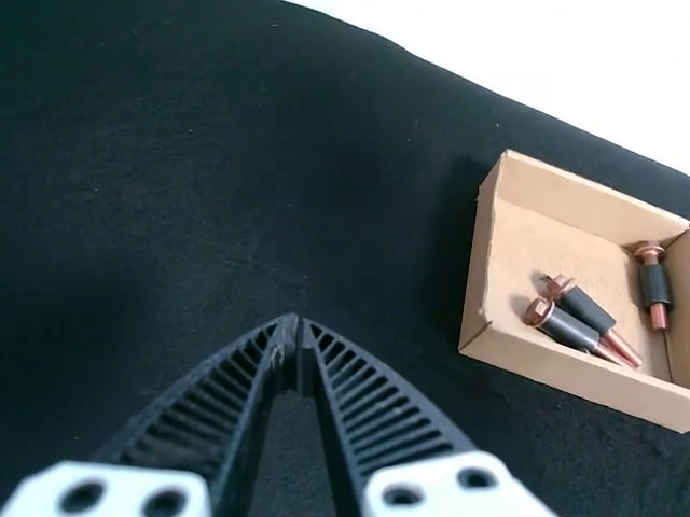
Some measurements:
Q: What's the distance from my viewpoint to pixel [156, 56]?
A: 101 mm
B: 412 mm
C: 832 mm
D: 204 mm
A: B
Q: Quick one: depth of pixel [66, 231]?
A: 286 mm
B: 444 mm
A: A
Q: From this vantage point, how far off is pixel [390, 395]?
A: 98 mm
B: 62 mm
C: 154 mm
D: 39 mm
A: A
